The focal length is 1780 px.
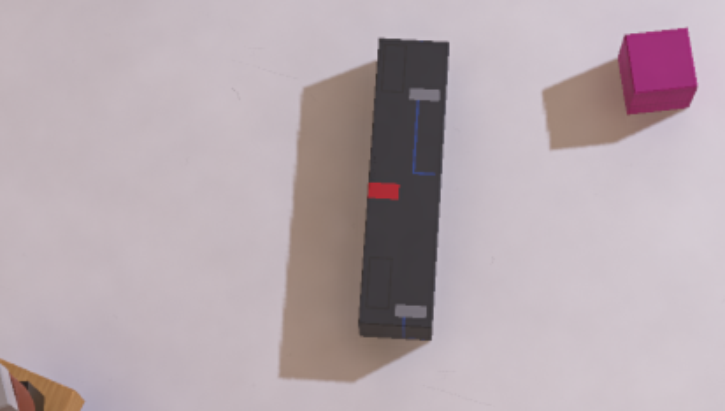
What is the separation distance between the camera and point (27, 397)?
0.923 meters

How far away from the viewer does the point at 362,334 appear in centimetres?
108.4

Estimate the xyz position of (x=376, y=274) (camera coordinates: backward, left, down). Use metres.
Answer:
(-1.065, -0.008, 0.042)

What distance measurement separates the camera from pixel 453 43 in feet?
3.758

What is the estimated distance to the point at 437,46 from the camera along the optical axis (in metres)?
1.107

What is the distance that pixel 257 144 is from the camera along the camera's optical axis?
44.44 inches

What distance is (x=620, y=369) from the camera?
108.1cm

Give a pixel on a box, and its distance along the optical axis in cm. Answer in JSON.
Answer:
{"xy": [404, 190], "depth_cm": 108.0}

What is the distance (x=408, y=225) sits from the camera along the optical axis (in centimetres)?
107.3

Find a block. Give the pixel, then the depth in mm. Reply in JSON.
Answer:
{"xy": [657, 71], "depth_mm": 1094}

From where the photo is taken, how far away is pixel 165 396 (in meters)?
1.083

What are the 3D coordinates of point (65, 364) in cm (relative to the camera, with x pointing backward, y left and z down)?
(-109.0, 18.2, 9.8)
